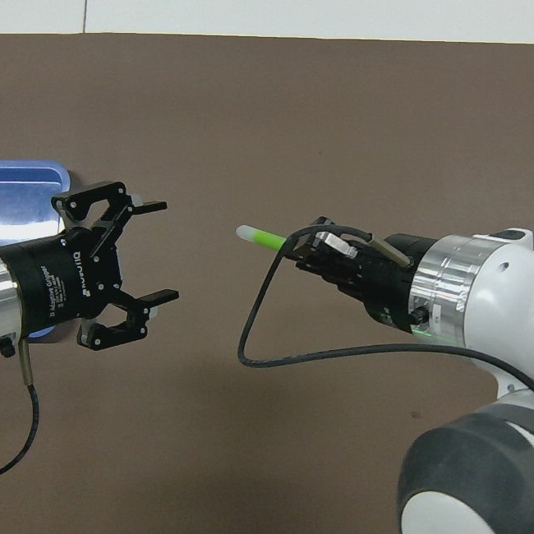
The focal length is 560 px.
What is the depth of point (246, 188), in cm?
89.5
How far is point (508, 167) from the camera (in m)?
0.908
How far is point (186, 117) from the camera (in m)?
0.920
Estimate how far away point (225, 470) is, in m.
0.828
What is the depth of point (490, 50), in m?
0.933
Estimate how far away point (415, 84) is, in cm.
92.8
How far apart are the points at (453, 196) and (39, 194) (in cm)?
65.6
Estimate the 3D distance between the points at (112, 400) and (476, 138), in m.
0.705
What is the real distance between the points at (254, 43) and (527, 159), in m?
0.484
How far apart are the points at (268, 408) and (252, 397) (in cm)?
2.9
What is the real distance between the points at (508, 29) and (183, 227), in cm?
62.7
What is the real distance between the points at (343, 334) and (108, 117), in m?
0.513
